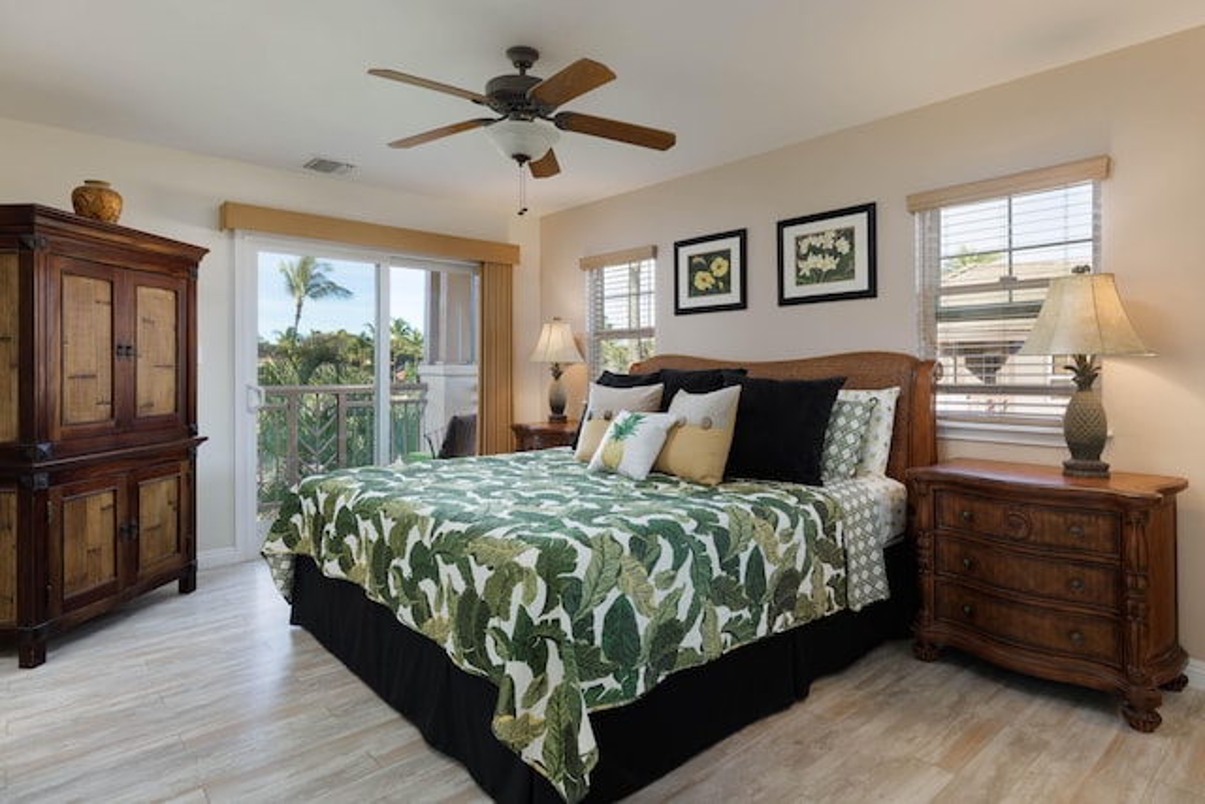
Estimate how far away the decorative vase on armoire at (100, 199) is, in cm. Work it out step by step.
Endpoints: (70, 201), (123, 201)
Physical size ≈ 24.3 cm
Size in pixels = 123 − 70 = 53 px
Focal length ≈ 680 px
Depth = focal length × physical size / size in pixels = 680 × 24.3 / 53 = 311.8 cm
